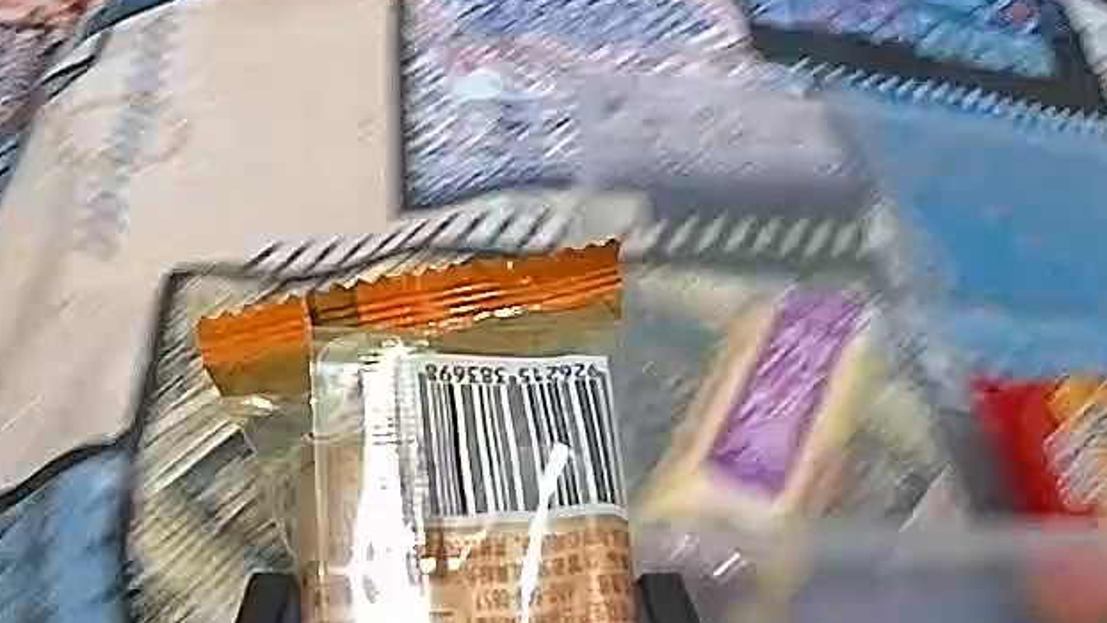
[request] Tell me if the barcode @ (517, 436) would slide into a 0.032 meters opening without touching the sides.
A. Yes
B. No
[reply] A
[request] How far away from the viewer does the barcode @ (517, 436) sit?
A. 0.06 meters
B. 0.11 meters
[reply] B
